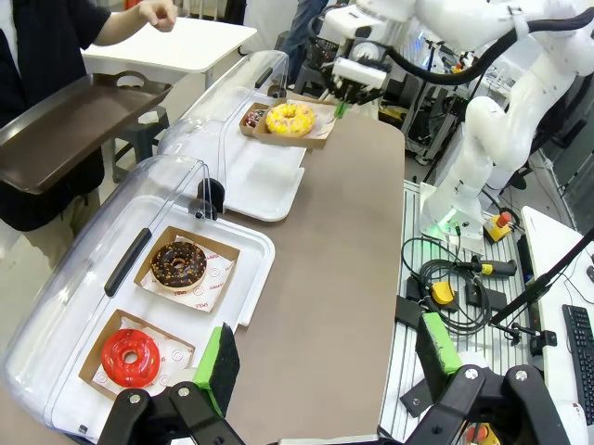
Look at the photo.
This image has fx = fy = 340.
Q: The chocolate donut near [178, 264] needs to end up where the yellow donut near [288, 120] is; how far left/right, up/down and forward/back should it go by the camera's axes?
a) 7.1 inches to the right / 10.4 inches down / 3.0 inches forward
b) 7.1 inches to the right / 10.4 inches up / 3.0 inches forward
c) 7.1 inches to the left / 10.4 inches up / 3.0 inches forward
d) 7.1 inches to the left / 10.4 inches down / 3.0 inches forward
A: b
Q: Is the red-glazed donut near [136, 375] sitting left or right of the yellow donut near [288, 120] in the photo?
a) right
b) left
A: b
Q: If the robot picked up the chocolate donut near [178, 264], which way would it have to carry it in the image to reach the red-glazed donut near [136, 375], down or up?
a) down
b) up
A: a
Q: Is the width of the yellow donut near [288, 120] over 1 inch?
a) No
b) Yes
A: b
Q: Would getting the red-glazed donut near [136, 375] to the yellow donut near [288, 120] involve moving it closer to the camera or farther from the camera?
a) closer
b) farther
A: b
